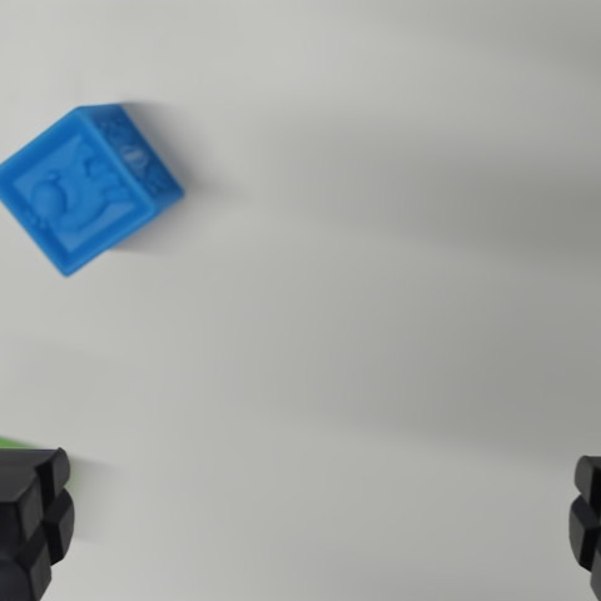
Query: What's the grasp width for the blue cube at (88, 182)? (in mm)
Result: 70
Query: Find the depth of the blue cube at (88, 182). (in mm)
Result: 274
